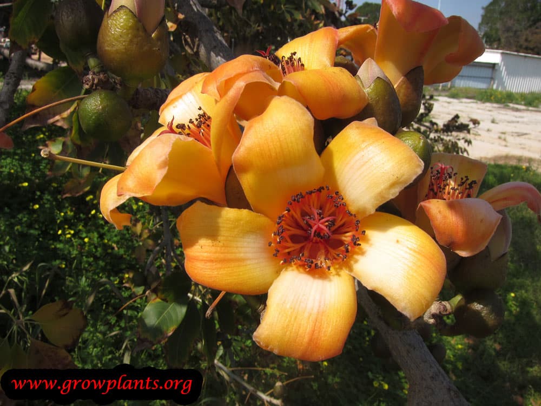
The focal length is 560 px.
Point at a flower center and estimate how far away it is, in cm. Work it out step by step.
Position in the image: (315, 230)
Opposite edges: (274, 249), (352, 213)
Size in pixels = √((352 - 274)² + (249 - 213)²) = 86 px
Real size ≈ 3.8 cm
Depth = focal length · real size / size in pixels = 560 · 3.8 / 86 = 24.7 cm
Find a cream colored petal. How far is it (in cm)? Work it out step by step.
Position in the image: (278, 157)
Opposite edges: (266, 215), (290, 98)
Size in pixels = √((290 - 266)² + (215 - 98)²) = 119 px
Real size ≈ 4.7 cm
Depth = focal length · real size / size in pixels = 560 · 4.7 / 119 = 22.1 cm
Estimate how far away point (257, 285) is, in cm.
22.9
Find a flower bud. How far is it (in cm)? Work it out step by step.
Position in the image: (379, 97)
Opposite edges: (365, 60), (393, 133)
Size in pixels = √((393 - 365)² + (133 - 60)²) = 78 px
Real size ≈ 3.4 cm
Depth = focal length · real size / size in pixels = 560 · 3.4 / 78 = 24.4 cm
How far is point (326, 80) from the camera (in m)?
0.225
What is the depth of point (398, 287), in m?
0.218
